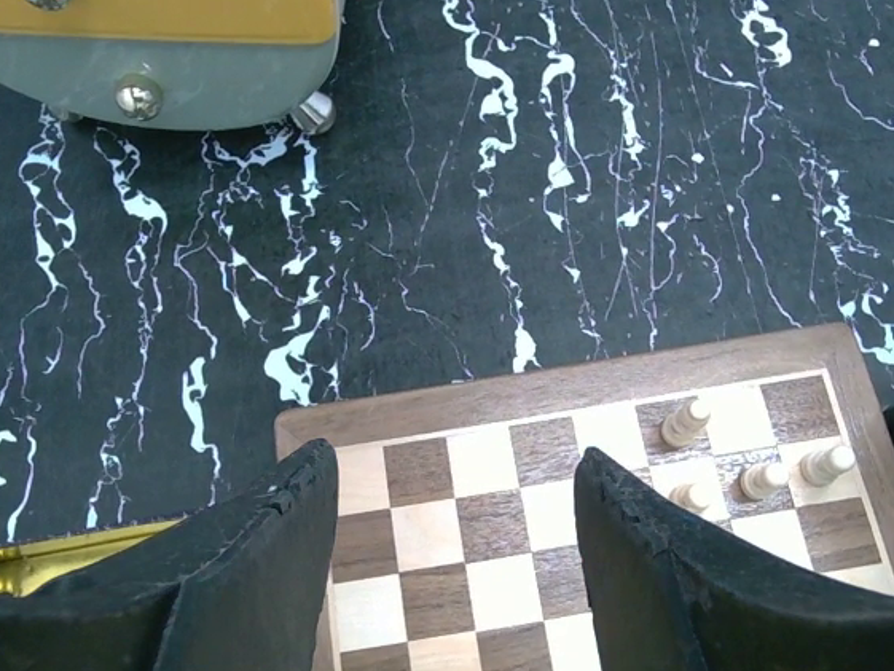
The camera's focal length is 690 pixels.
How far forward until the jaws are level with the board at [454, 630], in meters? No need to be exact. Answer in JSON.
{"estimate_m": 0.03}

